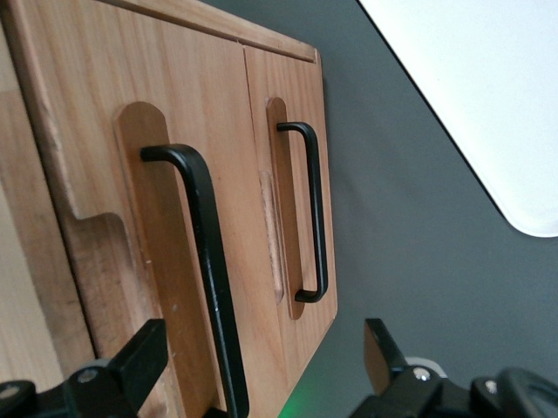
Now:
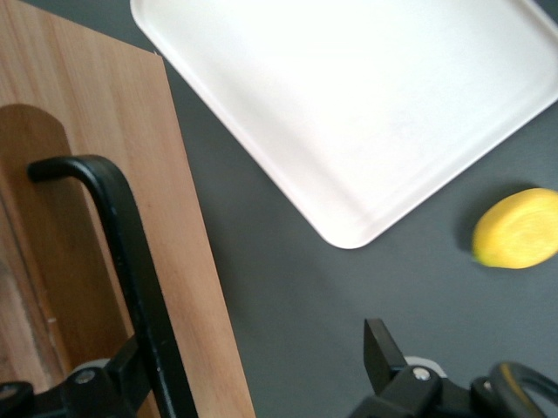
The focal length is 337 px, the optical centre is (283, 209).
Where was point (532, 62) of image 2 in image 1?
out of view
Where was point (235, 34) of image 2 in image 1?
out of view
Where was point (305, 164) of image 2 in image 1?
[505, 136]
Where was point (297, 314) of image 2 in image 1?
[448, 294]
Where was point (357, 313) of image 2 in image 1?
[522, 304]
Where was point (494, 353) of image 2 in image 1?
out of view
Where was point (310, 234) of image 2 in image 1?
[488, 214]
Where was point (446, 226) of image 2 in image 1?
out of view
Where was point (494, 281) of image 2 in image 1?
out of view
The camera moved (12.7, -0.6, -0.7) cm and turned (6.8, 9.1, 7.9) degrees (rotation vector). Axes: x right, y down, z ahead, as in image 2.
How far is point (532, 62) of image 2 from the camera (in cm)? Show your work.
In image 1: out of view, so can't triangulate
Depth ≈ 28.6 cm
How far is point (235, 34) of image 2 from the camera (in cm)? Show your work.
In image 1: out of view, so can't triangulate
Depth ≈ 35.4 cm
